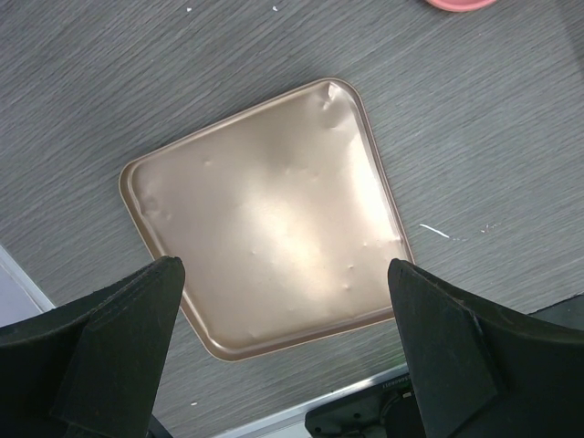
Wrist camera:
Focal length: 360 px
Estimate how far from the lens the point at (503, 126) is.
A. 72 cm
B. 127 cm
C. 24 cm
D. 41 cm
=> C
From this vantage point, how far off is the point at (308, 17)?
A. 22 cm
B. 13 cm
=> A
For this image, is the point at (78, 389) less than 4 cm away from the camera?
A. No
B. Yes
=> A
